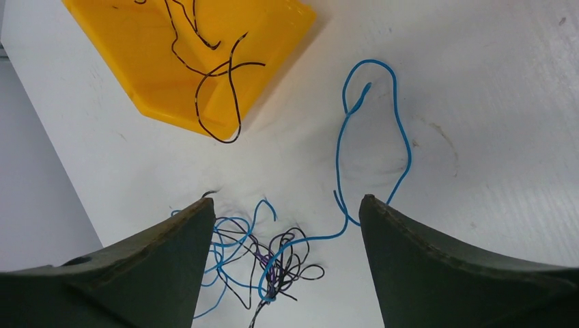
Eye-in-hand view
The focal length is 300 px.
Q: Along the gripper's forward direction, how far do the fingertips have left to the glossy yellow plastic bin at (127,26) (inches)?
A: 6.0
